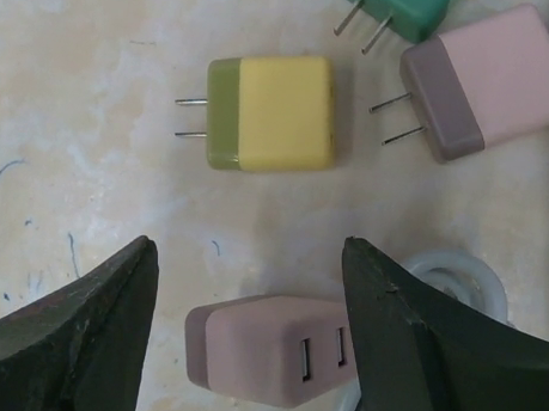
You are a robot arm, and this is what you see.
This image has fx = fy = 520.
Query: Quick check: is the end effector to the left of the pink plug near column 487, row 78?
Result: yes
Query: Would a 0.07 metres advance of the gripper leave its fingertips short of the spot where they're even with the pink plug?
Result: no
